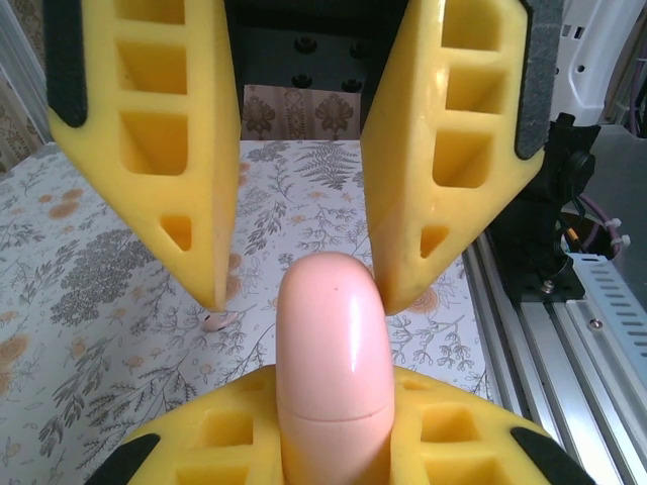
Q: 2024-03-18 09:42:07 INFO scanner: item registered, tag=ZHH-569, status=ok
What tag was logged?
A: ZHH-569
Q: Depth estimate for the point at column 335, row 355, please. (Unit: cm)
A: roughly 6.0 cm
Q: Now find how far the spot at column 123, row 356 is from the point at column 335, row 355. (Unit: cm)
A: roughly 36.2 cm
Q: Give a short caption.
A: Yellow gripper fingers around a pink object
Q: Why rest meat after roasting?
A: Resting lets the juices settle back through the meat, so less runs out when it is cut.
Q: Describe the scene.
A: Yellow gripper fingers with rectangular cut-outs surround a glossy pink object with a rounded top. Behind them is a pale surface covered in a floral and leaf print. Metal rails and black parts run along the right side.
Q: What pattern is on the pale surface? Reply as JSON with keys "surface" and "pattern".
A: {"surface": "pale tabletop", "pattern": "flowers and leaves"}
